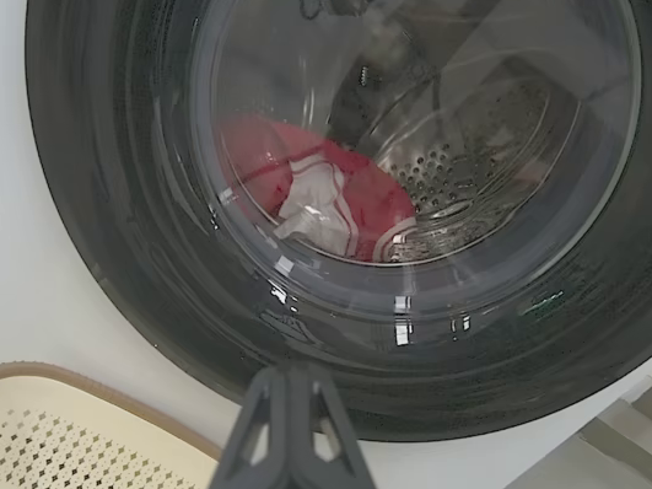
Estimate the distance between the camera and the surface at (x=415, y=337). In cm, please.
Looks like 43.9 centimetres.
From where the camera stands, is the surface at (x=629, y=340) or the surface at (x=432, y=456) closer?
The surface at (x=629, y=340) is nearer the lens.
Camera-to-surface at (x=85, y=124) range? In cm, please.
Somewhere near 36.3 centimetres.
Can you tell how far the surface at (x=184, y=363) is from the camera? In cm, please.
42.7 centimetres, roughly.
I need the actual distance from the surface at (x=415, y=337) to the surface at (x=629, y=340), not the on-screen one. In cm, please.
It's about 14.3 centimetres.
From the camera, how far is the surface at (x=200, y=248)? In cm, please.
Estimated at 40.9 centimetres.
